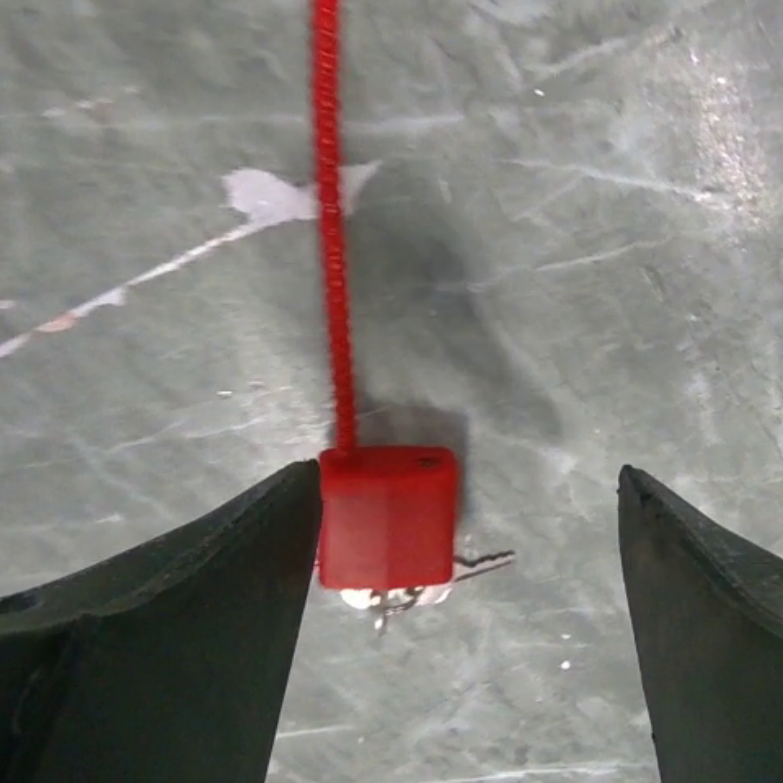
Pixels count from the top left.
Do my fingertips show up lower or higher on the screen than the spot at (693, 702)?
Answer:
Higher.
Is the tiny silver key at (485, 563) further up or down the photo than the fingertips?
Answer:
Down.
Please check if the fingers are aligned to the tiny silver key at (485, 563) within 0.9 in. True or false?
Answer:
False.
